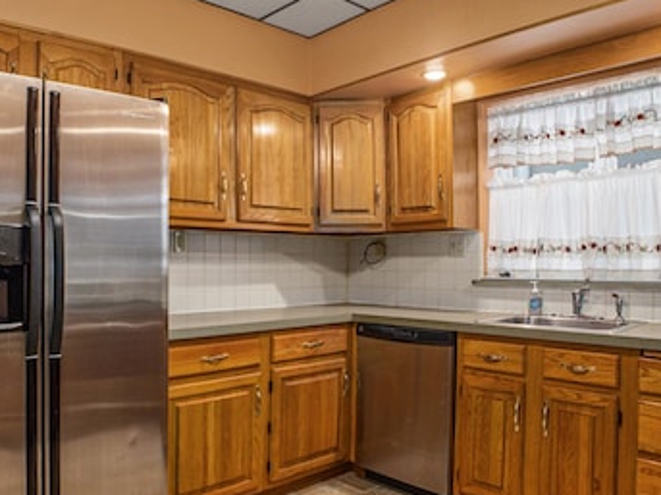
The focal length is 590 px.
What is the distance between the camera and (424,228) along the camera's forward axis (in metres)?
3.44

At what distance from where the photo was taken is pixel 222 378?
2688 mm

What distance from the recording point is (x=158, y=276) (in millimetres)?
2192

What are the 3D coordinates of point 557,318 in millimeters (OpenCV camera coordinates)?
(1146, 371, 3132)

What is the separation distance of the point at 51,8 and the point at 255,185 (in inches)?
52.4

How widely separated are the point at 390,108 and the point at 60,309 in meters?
2.38

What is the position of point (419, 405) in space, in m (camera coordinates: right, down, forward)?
(0.44, 0.81, 3.02)

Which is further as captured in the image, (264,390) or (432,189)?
(432,189)

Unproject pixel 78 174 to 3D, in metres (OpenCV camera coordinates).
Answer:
(-0.90, -0.26, 2.00)

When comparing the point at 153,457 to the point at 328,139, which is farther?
the point at 328,139

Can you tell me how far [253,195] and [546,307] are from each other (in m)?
1.69

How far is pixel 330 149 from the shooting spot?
3648 millimetres

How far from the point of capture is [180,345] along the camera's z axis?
254cm

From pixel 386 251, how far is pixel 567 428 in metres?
1.71

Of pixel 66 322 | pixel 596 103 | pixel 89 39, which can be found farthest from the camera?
pixel 596 103

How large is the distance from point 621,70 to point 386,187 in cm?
130

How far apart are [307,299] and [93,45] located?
2062 millimetres

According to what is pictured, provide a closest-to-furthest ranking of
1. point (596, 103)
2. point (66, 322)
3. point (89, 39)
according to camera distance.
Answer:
point (66, 322)
point (89, 39)
point (596, 103)

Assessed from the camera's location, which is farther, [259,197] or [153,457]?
[259,197]

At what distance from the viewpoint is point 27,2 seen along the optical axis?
8.11ft

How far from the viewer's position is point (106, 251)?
6.74 ft

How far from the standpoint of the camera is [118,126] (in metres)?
2.12

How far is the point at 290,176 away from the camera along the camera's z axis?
349 cm
